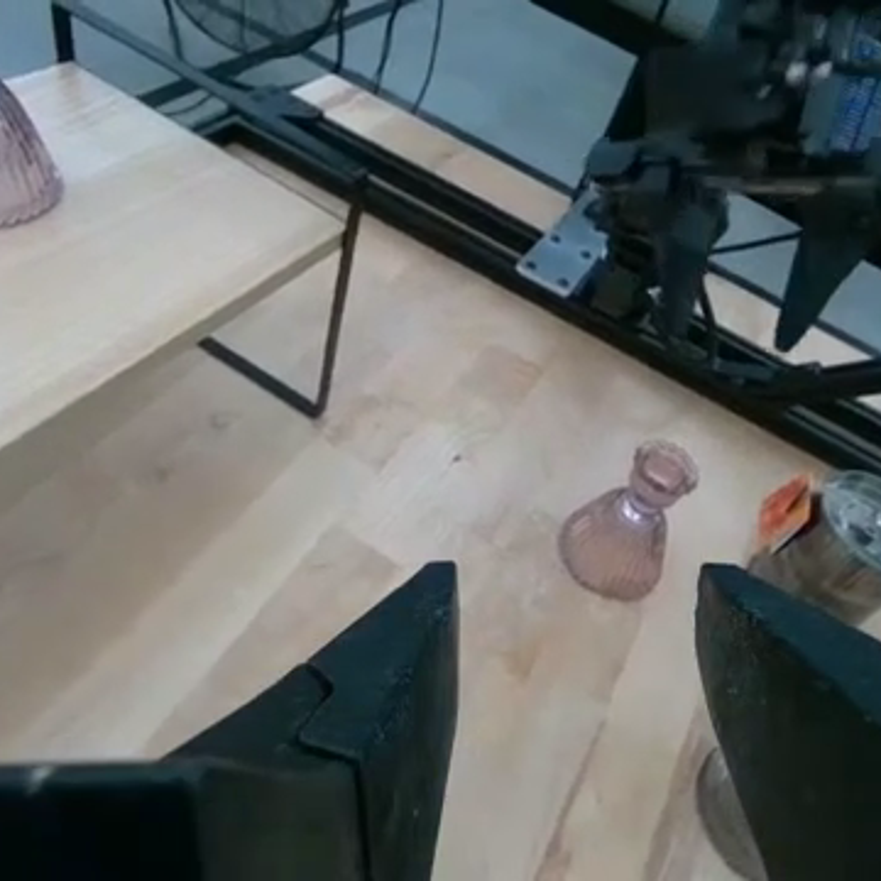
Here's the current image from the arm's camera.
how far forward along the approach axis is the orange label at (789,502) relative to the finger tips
36 cm
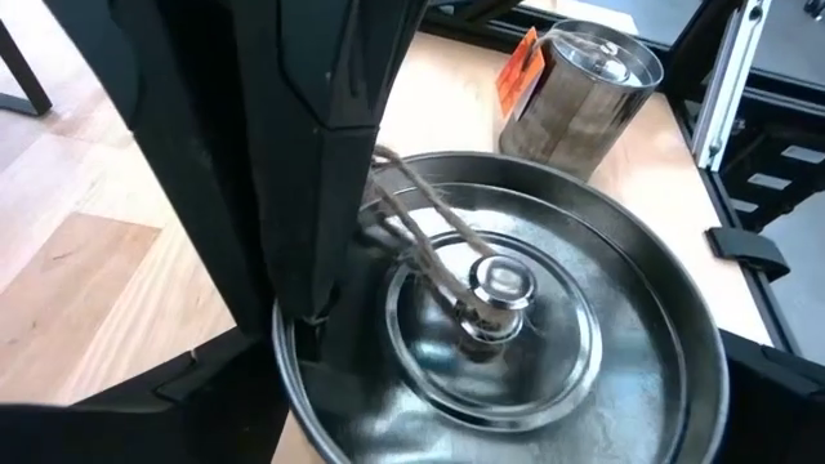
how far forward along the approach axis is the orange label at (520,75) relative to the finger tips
20 cm
